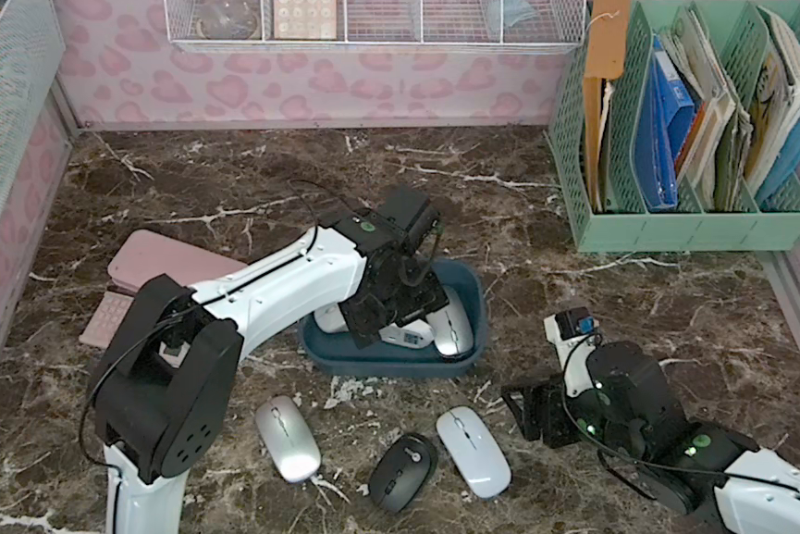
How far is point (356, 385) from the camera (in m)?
0.927
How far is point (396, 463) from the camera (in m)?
0.844
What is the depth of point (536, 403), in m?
0.772
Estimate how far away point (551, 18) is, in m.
1.027
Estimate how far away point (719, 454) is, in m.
0.614
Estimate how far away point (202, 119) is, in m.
1.268
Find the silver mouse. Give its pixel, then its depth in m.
(289, 440), 0.860 m
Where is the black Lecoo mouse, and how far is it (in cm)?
(399, 475), 83.4 cm
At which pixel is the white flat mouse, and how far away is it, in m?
(470, 441), 0.853 m
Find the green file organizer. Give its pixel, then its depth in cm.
(682, 125), 96.6 cm
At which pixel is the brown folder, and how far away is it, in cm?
(607, 59), 83.5 cm
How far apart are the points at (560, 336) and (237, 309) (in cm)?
41.5
